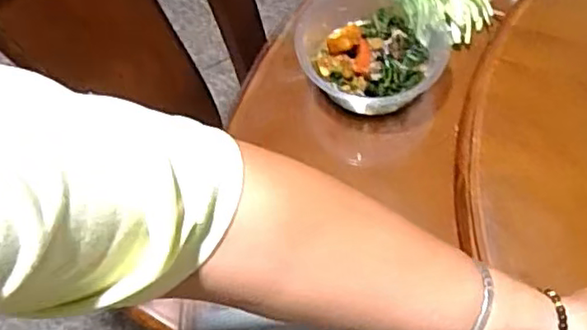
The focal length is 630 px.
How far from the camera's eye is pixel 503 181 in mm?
557

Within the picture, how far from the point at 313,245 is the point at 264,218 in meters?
0.027

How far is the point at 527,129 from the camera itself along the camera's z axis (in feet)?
1.885

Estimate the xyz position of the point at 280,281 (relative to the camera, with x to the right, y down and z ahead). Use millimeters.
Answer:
(-4, 53, 297)

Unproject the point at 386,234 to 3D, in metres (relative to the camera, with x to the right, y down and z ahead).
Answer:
(0.047, 0.034, 0.307)

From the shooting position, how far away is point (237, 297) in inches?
11.93

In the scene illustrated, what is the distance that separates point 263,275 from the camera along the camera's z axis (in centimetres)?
29.5

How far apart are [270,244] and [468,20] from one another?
455 mm

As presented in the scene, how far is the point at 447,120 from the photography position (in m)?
0.624

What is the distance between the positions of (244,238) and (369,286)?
67 mm

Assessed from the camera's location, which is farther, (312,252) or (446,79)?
(446,79)

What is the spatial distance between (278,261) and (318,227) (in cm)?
2.3

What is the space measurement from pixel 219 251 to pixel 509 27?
0.464m

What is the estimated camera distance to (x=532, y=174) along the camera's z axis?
21.87 inches

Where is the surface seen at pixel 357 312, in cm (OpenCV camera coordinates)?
(3.3, 7.2, 31.2)

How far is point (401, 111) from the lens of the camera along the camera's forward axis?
637 mm

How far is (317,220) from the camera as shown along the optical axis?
294mm

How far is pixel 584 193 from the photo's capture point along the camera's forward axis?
0.541 meters

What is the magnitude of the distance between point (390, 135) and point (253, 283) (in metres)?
0.369
